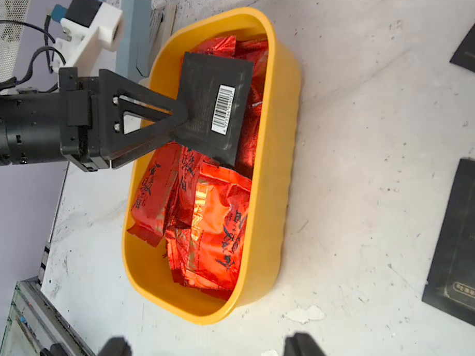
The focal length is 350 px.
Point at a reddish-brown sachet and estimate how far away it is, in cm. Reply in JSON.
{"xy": [216, 225], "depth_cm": 28.8}
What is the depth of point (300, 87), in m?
0.32
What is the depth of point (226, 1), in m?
0.41
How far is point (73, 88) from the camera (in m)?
0.27
